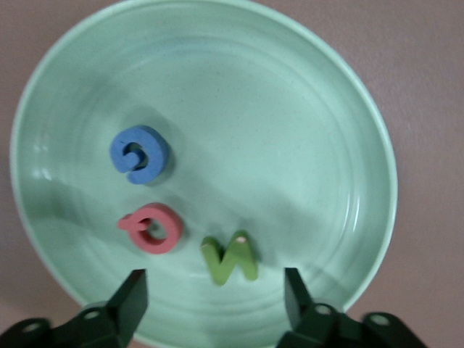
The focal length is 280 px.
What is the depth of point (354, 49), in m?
0.14
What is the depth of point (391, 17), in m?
0.13
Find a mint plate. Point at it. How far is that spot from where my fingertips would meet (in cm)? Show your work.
Where the fingertips would meet: pixel (215, 277), depth ≈ 16.4 cm
Mint plate: pixel (348, 145), depth ≈ 14.0 cm
Forward = object depth - fingertip depth = 14.0 - 16.4 = -2.4 cm
Right of the fingertips ≈ 6.8 cm
Down from the fingertips ≈ -7.5 cm
Straight-line distance = √(forward² + right² + down²) = √((-2.4)² + 6.8² + (-7.5)²) = 10.4 cm
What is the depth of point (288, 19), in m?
0.11
